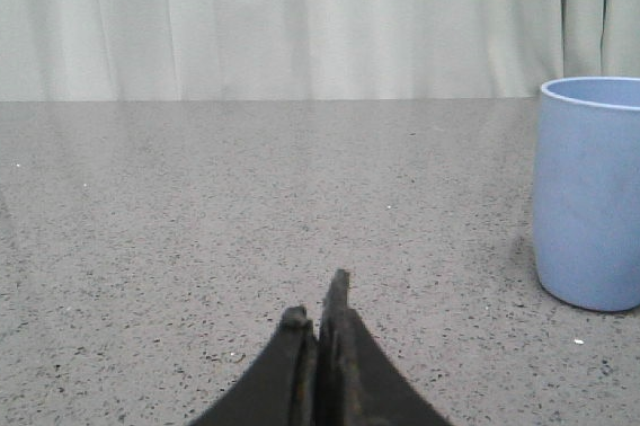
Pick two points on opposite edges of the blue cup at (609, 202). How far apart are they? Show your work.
Real span: about 12.1 cm
Endpoints: (609, 78), (609, 310)
Span in the image = 310 - 78 = 232 px
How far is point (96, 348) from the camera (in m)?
0.258
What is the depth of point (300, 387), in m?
0.089
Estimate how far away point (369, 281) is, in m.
0.311
